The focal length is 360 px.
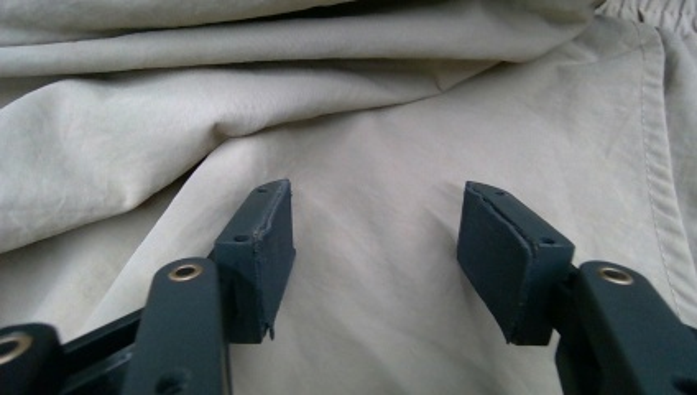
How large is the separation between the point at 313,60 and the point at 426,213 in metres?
0.073

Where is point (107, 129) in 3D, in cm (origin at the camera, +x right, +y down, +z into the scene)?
(-7.4, -2.1, 11.0)

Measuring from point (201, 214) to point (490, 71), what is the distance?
12.8cm

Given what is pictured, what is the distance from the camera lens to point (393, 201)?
0.369 ft

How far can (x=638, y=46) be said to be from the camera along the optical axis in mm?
151

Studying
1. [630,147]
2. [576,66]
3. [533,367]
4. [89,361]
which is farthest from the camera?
[576,66]

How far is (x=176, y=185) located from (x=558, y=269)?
114 millimetres

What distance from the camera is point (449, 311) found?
0.305ft

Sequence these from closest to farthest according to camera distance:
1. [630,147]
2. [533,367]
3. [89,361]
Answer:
[89,361] → [533,367] → [630,147]

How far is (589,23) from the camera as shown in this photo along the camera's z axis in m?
0.156

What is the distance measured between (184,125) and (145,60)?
0.036 meters

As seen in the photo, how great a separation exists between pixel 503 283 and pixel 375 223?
42 mm

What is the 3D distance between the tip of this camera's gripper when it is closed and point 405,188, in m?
0.014

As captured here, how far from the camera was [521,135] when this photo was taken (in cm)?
12.5

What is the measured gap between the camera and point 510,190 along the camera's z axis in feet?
0.357

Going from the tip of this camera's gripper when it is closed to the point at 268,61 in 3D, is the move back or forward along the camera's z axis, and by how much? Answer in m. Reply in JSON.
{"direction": "forward", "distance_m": 0.026}

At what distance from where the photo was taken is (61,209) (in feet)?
0.329

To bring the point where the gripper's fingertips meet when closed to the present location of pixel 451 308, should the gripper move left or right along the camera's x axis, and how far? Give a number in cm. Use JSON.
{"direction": "right", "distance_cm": 1.8}

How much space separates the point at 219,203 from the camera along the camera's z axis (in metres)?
0.102

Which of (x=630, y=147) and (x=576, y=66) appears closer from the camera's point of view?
(x=630, y=147)

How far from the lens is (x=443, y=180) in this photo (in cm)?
11.6

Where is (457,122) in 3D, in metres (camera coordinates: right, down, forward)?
(0.041, -0.028, 0.134)

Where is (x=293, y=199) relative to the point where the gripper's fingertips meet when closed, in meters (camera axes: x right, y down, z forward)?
(-0.026, -0.006, 0.001)

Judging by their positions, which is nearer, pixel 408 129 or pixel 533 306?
pixel 533 306

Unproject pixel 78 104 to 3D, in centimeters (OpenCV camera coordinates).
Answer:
(-8.5, -2.9, 11.2)

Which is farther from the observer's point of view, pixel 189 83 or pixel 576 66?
pixel 576 66

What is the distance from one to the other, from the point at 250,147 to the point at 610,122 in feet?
0.402
